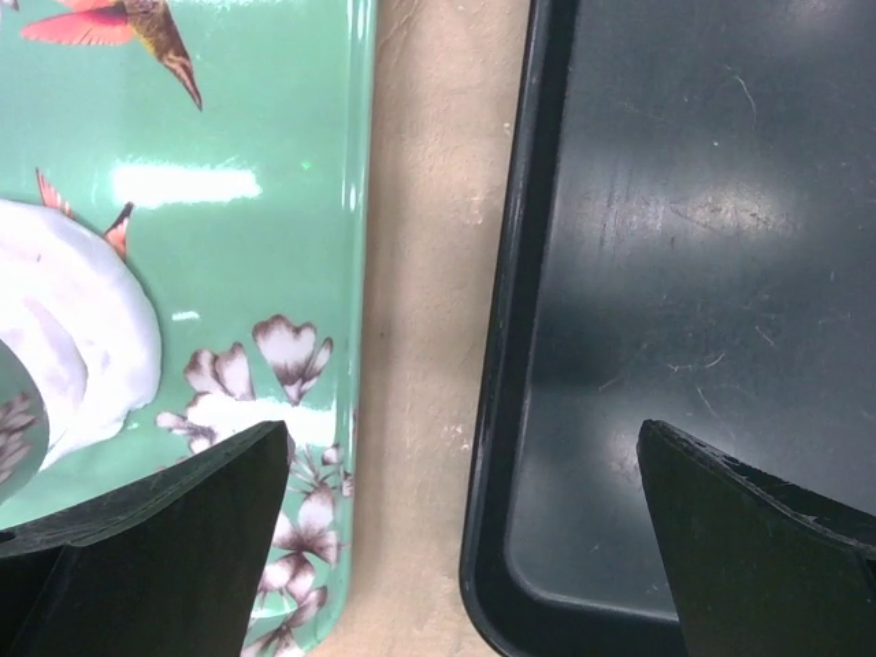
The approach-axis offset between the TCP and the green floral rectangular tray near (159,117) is twelve centimetres.
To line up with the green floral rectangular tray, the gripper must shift left.
